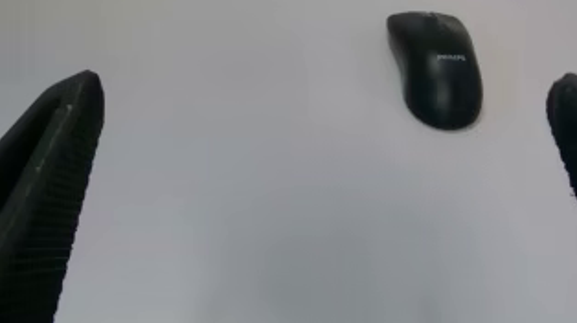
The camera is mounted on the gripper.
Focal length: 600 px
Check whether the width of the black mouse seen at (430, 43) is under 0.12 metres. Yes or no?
Yes.
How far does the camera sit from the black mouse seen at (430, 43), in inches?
16.7
